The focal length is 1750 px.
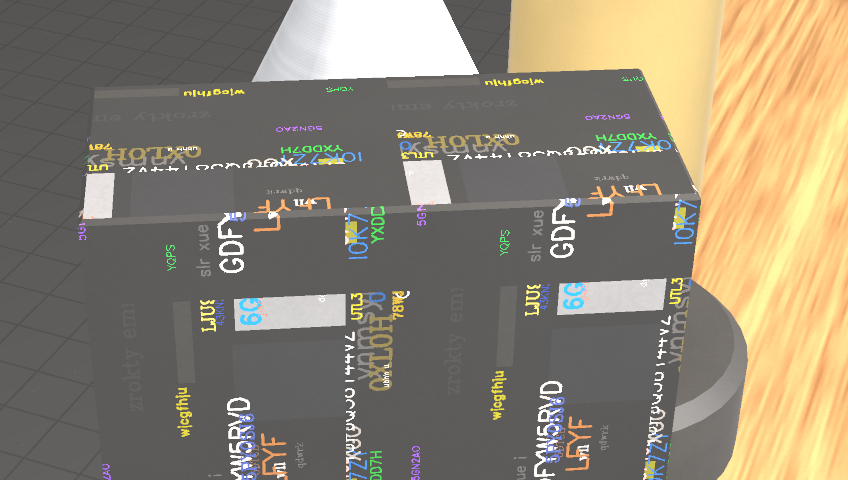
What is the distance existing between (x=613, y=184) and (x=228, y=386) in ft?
0.230

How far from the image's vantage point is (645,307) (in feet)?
0.934

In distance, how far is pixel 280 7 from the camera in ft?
7.372

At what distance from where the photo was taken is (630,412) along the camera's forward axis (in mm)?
297

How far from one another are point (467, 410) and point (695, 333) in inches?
7.46

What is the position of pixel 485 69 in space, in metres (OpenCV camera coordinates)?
(0.074, -0.206, 2.116)

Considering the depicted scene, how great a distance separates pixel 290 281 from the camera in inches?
10.79

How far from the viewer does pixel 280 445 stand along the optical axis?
292mm

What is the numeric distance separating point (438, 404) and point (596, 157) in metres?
0.049

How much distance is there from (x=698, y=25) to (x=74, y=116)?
166.4 centimetres

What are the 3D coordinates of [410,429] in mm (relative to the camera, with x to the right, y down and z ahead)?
(-2, 32, 293)

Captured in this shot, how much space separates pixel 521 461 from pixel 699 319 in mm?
186

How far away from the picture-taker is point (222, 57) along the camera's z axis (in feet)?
6.980

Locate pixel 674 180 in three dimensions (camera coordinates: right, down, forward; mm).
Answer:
(40, -9, 278)

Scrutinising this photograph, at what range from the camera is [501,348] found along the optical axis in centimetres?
28.6

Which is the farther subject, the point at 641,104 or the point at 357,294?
the point at 641,104

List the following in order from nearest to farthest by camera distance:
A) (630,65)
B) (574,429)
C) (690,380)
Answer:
(574,429) < (630,65) < (690,380)

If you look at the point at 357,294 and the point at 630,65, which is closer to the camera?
the point at 357,294

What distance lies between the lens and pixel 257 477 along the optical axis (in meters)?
0.295

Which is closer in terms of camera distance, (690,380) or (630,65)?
(630,65)

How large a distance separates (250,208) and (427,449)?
0.184ft

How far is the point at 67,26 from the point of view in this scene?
218.9 centimetres

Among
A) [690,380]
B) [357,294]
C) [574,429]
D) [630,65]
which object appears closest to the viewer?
[357,294]
